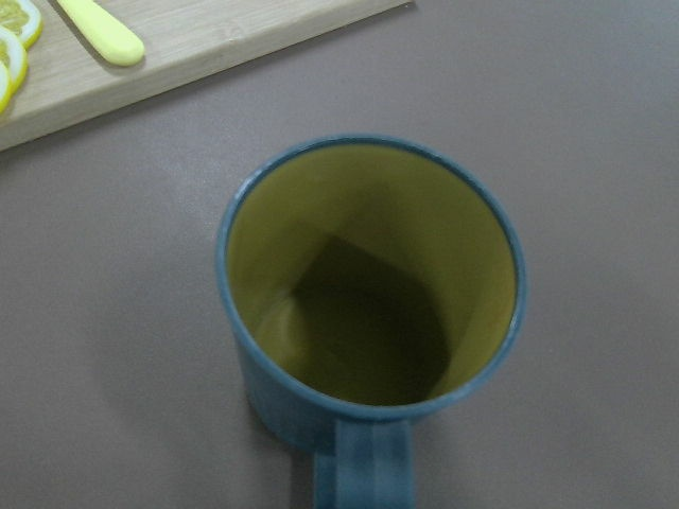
What's the depth of the point at (189, 198) in this frame in inches? Leave out the unit.
9.6
Give me the depth of the point at (199, 70). (Unit: inches) Leave out the unit.
11.0
Of the point at (590, 485) and the point at (573, 159), which one is farther from the camera?
point at (573, 159)
